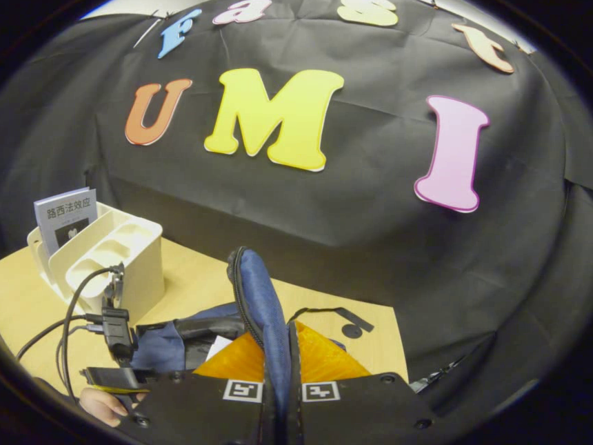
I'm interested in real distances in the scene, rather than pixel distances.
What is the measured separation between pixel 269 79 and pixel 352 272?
0.607 meters

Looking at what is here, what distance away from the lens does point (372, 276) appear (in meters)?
0.529

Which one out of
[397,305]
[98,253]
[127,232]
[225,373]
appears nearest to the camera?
[225,373]

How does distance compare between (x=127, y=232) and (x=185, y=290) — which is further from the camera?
(x=185, y=290)

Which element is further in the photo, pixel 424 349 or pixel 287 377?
pixel 424 349

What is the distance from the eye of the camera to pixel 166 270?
0.530 metres

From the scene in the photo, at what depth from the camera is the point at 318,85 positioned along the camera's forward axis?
46.1cm

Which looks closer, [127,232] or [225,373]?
[225,373]

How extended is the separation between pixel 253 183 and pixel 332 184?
0.649 ft

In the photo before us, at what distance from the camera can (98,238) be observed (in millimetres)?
376

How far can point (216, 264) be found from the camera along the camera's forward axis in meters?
0.621

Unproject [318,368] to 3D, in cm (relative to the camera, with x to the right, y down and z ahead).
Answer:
(1.1, 7.2, 7.9)

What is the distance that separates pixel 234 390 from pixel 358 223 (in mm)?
475

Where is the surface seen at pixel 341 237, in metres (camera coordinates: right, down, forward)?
(0.105, 0.038, 0.516)

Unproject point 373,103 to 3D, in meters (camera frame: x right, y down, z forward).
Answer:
(0.178, -0.309, 0.432)

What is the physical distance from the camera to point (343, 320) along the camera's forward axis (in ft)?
1.628

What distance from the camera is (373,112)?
43.7 centimetres

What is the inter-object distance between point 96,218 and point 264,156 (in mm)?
477

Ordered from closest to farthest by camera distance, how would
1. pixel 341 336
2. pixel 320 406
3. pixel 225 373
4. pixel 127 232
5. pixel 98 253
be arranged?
pixel 320 406, pixel 225 373, pixel 98 253, pixel 127 232, pixel 341 336

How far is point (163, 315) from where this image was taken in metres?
0.378

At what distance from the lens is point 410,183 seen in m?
0.440

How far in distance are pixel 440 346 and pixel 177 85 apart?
4.068 ft

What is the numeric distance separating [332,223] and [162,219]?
555 mm
